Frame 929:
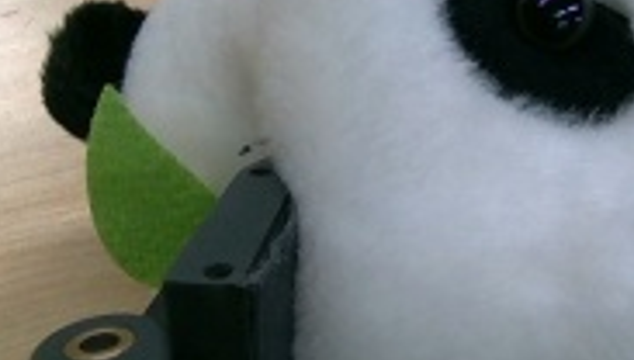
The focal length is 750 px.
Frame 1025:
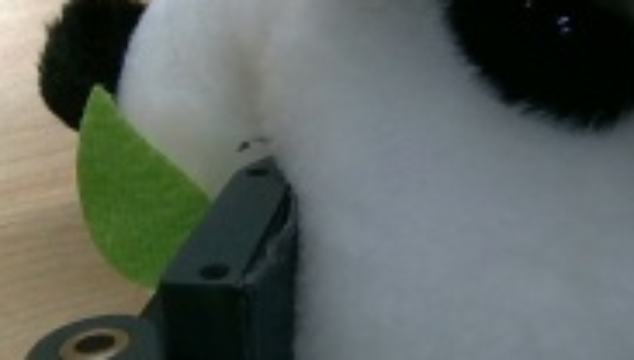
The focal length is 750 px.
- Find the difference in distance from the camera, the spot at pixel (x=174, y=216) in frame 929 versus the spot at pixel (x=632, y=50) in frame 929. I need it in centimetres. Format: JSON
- {"result_cm": 3.0}
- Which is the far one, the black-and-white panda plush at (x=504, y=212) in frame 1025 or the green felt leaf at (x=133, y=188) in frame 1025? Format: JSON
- {"result": "green felt leaf"}
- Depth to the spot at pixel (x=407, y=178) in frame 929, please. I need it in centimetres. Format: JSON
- {"result_cm": 7.8}
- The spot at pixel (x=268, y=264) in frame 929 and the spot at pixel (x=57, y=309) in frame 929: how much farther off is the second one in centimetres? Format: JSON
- {"result_cm": 8.9}
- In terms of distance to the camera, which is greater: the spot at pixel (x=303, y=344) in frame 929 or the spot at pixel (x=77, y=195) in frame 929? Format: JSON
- {"result": "spot at pixel (x=77, y=195) in frame 929"}
